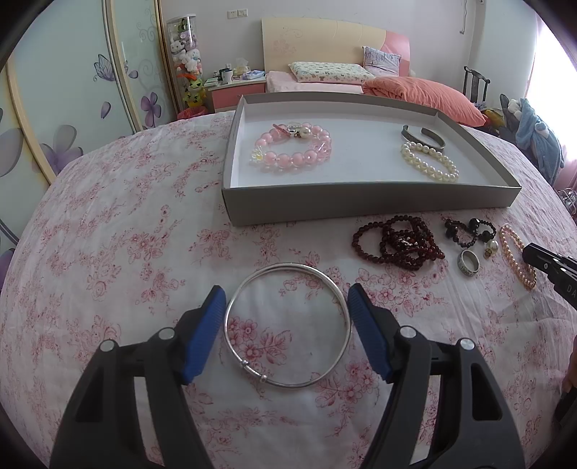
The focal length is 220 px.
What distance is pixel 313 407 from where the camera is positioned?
0.275 ft

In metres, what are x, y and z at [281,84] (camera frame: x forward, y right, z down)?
(1.316, -0.043, -1.077)

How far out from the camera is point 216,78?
1.472m

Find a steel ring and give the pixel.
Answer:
(469,263)

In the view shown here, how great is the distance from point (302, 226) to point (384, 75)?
209.5 centimetres

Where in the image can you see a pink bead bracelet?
(289, 159)

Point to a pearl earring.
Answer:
(492,245)

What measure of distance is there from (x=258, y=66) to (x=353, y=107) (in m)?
1.894

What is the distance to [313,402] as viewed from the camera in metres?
0.086

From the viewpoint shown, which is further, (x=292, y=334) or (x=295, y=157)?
(x=295, y=157)

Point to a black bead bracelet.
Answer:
(465, 229)

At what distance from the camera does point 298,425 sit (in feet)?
0.255

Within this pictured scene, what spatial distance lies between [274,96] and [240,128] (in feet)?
0.286

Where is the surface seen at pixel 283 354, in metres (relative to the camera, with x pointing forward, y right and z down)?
(0.102, -0.002, 0.061)

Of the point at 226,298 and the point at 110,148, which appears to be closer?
the point at 226,298

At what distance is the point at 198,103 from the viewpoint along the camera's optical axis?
5.148 feet

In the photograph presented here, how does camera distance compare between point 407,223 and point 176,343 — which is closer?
point 176,343

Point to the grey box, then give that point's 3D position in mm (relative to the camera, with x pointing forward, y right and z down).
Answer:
[361, 202], at (143, 50, -22)

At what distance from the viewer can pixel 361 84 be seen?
1.387 m

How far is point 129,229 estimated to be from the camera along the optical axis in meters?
0.153

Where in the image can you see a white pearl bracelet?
(415, 152)

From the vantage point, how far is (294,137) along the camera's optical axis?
222 millimetres

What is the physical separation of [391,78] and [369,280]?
54.10 inches
